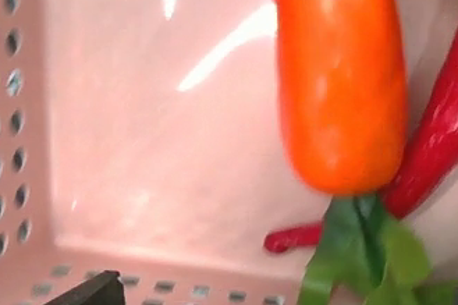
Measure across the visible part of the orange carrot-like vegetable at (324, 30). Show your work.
True size ≈ 3.7 cm
Opposite edges: (277, 33), (398, 26)
Apparent size = sqrt((398 - 277)^2 + (33 - 26)^2) = 121 px
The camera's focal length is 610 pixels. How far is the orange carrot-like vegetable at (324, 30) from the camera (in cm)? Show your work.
Depth = focal length * true size / apparent size = 610 * 3.7 / 121 = 18.7 cm
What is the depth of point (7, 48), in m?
0.220
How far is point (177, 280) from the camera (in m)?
0.249
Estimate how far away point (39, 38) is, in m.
0.234
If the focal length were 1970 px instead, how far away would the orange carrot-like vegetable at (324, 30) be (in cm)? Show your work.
Depth = focal length * true size / apparent size = 1970 * 3.7 / 121 = 60.2 cm
